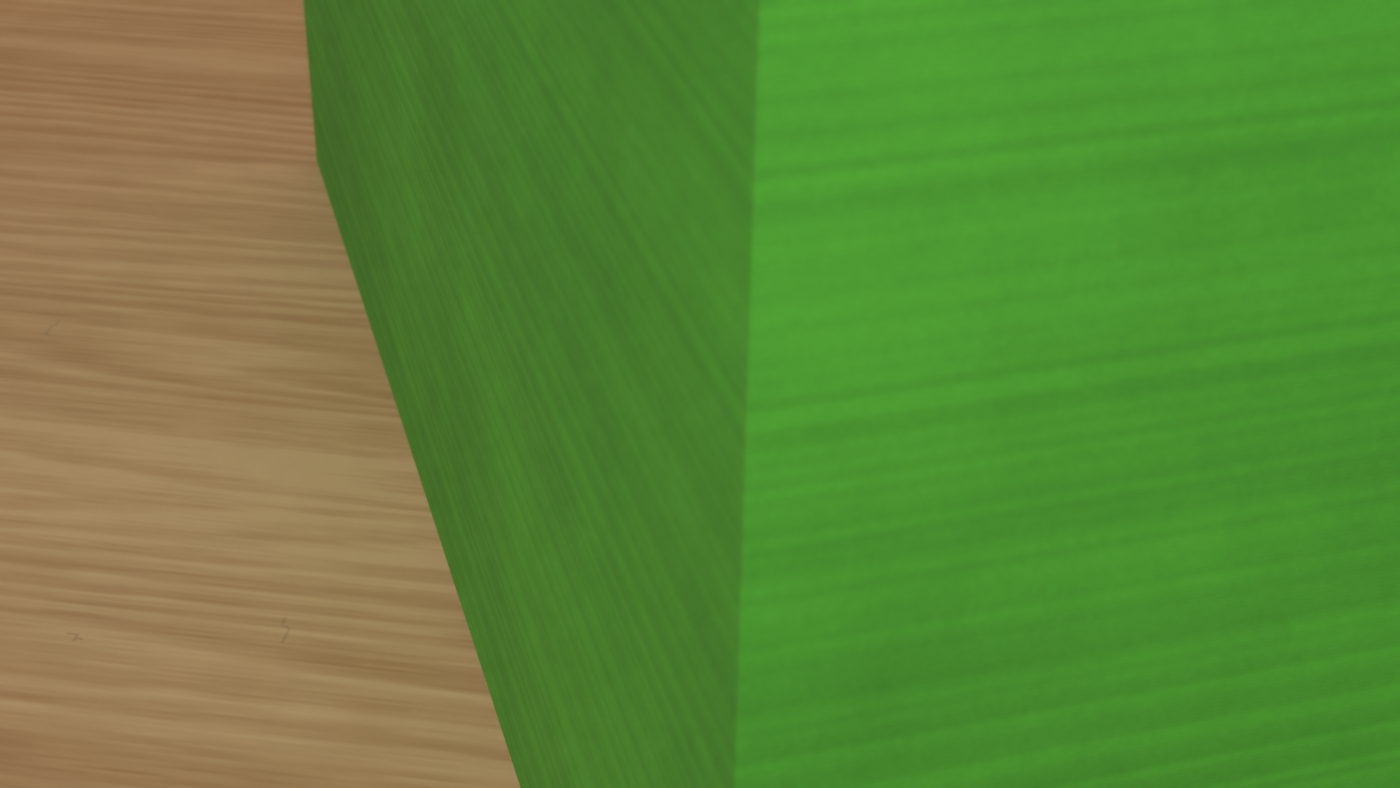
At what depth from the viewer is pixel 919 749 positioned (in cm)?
24.4

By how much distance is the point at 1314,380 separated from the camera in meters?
0.232

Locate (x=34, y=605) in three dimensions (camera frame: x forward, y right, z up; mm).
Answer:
(441, -136, -43)

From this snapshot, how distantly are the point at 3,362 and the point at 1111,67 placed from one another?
38.1 cm

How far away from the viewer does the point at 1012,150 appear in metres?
0.206

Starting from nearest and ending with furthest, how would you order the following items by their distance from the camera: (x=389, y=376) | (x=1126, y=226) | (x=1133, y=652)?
1. (x=1126, y=226)
2. (x=1133, y=652)
3. (x=389, y=376)

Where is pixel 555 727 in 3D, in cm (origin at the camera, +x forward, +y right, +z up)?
(35.0, -2.3, -5.4)

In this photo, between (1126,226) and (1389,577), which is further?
(1389,577)

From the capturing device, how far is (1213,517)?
0.238m

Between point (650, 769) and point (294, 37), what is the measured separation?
18.35 inches

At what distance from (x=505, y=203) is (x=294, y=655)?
0.138 m

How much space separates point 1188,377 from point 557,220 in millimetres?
98

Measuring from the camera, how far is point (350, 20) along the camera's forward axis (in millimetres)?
494

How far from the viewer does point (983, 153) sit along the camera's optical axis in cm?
20.5

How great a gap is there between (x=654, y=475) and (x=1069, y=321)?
59 millimetres

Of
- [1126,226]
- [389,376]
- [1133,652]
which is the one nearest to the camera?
[1126,226]

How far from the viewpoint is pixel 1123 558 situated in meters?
0.237

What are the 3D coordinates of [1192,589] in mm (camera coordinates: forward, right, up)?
(243, 55, -22)

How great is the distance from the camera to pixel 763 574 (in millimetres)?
224

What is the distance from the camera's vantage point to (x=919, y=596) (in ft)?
0.760

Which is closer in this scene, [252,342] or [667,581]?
[667,581]
